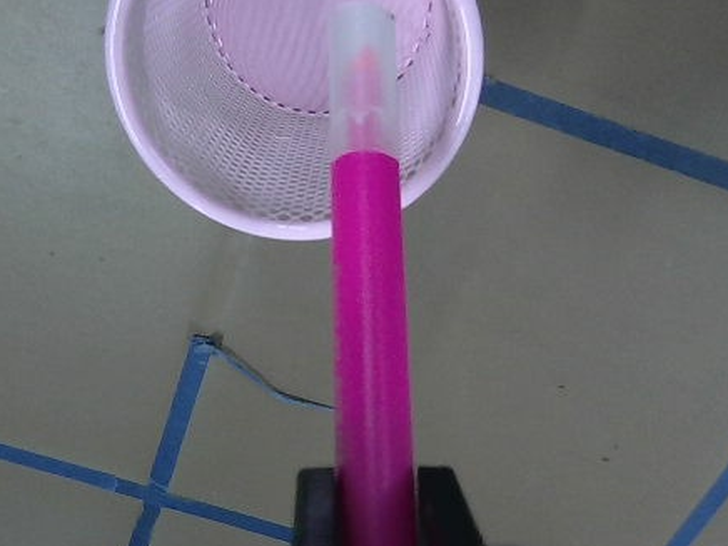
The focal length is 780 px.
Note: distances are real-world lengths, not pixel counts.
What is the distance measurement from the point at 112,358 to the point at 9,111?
11.6 centimetres

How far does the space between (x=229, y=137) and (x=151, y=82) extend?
38 millimetres

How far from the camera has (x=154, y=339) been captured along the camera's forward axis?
336mm

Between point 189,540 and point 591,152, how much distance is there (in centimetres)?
26.9

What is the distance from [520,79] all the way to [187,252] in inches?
5.77

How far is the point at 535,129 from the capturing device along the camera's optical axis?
0.947 feet

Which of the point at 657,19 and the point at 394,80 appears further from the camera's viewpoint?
the point at 657,19

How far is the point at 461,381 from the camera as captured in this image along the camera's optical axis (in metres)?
0.344

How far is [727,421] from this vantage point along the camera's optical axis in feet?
1.153

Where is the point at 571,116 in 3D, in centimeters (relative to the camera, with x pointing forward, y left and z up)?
(28.5, -7.6, 5.7)

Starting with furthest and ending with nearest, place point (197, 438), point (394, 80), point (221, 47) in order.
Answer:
point (197, 438), point (221, 47), point (394, 80)

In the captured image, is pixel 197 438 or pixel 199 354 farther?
pixel 197 438

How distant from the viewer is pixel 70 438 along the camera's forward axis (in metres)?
0.364

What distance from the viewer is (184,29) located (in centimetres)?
23.0

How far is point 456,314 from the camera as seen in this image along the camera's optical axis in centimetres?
32.8

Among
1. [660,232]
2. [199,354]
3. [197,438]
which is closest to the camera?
[660,232]

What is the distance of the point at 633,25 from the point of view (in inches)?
10.64

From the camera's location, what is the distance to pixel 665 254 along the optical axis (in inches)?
12.32

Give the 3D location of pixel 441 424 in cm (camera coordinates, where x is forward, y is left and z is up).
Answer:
(35.6, -3.5, -6.8)

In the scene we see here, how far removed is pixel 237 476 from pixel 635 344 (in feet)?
0.624

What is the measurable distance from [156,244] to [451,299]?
124 millimetres

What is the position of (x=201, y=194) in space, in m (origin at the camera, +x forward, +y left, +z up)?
(0.196, 0.042, 0.020)

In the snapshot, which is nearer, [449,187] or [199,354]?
[449,187]
